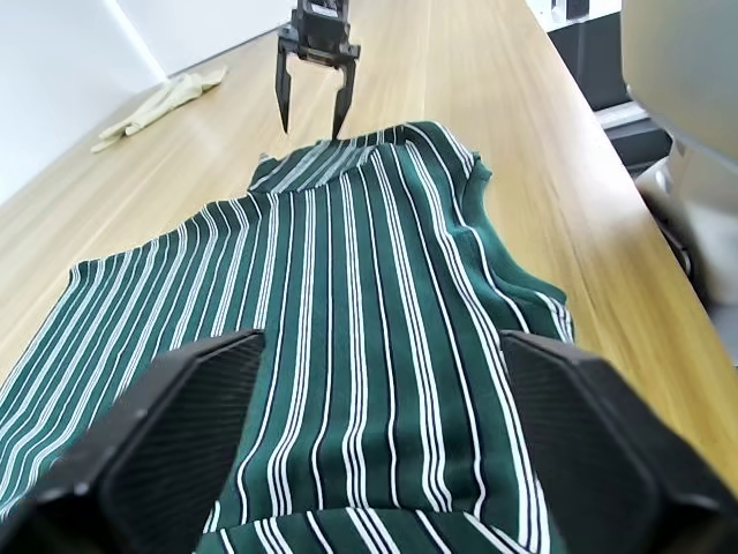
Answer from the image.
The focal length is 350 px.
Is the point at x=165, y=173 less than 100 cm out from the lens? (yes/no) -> Yes
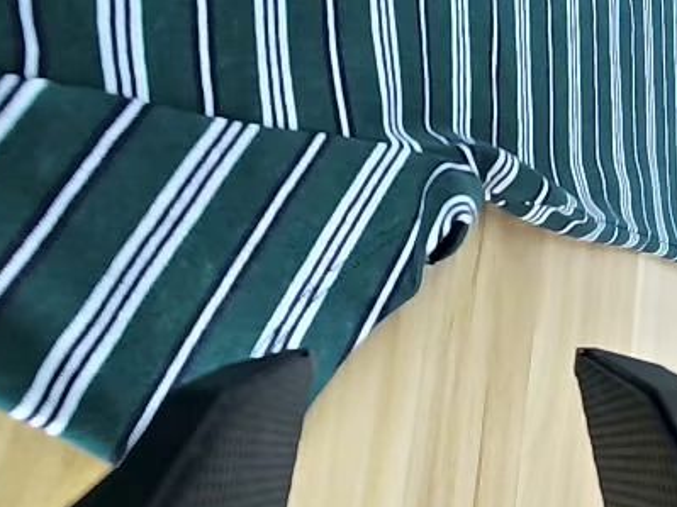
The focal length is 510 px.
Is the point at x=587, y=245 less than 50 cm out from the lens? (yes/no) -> Yes
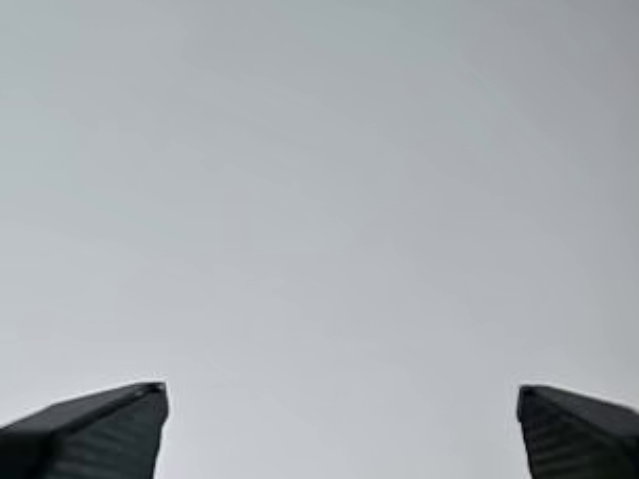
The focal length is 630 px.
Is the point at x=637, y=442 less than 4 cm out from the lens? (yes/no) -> No
